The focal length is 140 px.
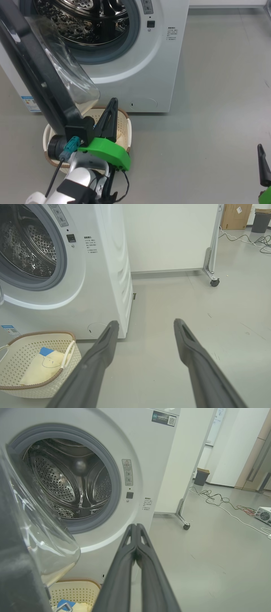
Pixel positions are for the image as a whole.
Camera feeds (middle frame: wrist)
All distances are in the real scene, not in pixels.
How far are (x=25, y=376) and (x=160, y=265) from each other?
3.208ft

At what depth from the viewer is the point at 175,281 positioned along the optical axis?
42.67 inches

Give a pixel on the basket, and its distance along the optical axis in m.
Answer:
[23, 392], 0.439 m

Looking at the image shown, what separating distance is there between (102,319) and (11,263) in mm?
399

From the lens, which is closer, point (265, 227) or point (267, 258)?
point (267, 258)

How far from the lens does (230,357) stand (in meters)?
0.540

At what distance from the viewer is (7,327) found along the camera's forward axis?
2.195 feet

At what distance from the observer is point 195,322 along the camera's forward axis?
71.2 cm

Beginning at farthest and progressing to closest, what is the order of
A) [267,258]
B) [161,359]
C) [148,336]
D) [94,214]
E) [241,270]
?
[267,258] → [241,270] → [148,336] → [161,359] → [94,214]

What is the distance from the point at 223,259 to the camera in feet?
4.337

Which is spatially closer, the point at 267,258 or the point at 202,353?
the point at 202,353

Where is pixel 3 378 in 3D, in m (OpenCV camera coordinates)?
(-0.475, 0.263, 0.519)

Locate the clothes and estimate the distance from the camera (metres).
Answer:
[42, 368], 0.496 metres

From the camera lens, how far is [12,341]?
1.878 feet

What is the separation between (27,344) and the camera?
0.608 meters

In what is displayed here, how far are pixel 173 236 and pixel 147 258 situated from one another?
0.752ft

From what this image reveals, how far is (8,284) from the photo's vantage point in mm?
541

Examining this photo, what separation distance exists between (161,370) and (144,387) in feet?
0.302

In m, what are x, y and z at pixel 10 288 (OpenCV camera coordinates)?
(-0.472, -0.067, 0.552)
